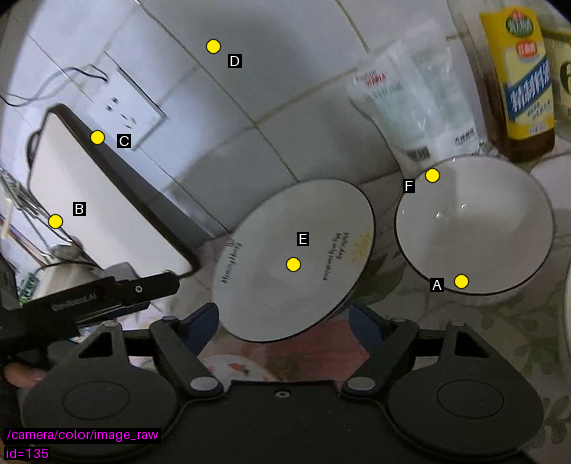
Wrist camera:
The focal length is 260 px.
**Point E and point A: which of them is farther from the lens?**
Point E.

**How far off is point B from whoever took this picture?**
~41.9 cm.

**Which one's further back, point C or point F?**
Point C.

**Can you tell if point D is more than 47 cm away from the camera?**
No.

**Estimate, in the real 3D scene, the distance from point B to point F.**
~65.8 cm.

